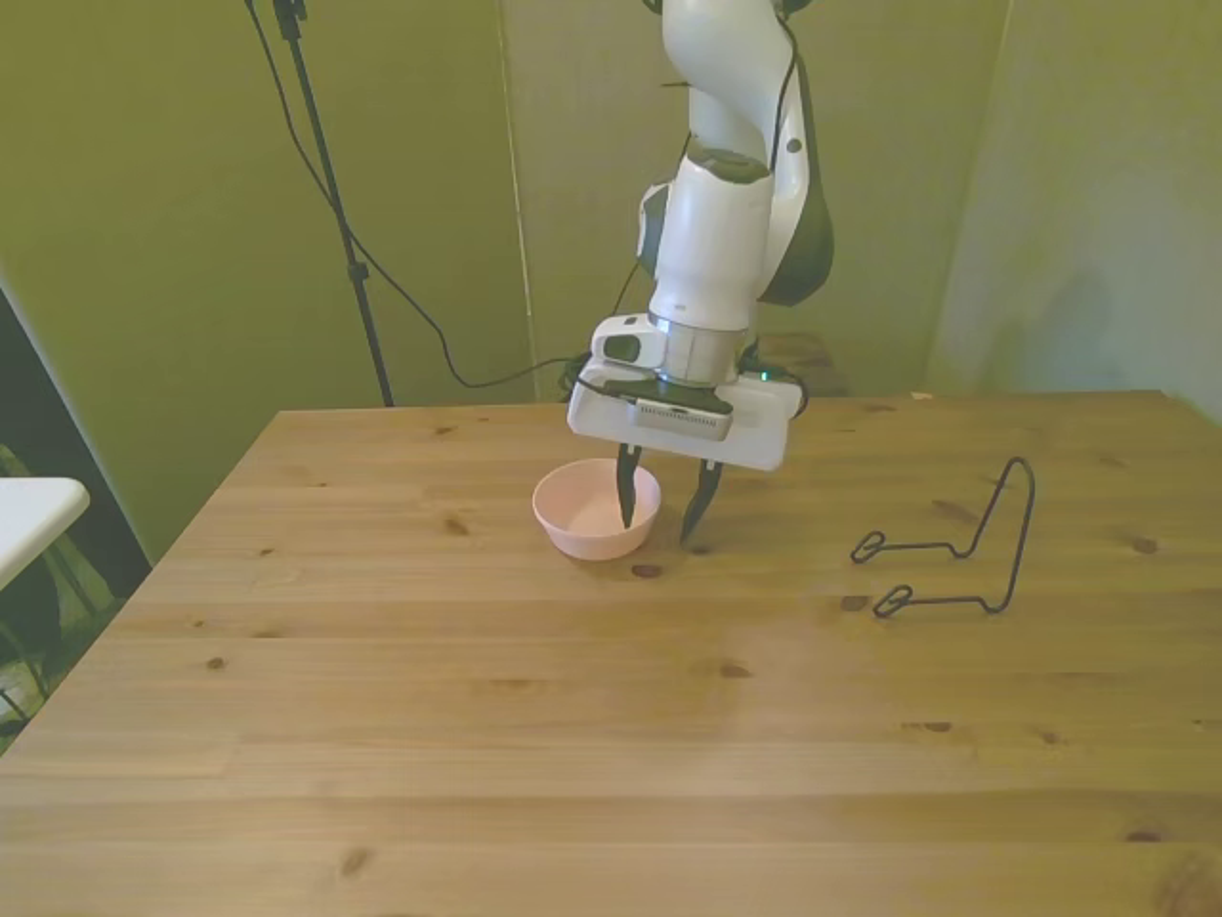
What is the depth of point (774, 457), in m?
0.671
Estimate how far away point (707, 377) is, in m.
0.629
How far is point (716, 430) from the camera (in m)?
0.670
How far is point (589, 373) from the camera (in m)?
0.660
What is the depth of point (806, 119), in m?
0.707
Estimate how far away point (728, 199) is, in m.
0.571
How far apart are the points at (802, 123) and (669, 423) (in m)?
0.311
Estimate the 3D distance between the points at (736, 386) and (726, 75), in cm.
31.4
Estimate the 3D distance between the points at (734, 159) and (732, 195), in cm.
3.8
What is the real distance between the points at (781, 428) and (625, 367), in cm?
14.7
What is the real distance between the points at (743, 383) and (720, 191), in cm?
16.2
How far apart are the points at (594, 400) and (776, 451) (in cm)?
16.7
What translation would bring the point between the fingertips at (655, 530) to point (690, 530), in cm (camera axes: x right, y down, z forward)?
3.2, -0.2, -1.9
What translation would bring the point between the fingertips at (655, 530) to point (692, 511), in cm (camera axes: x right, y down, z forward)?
3.3, -2.1, -2.7
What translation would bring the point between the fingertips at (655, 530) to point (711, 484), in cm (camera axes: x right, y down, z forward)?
4.9, -4.6, -4.1
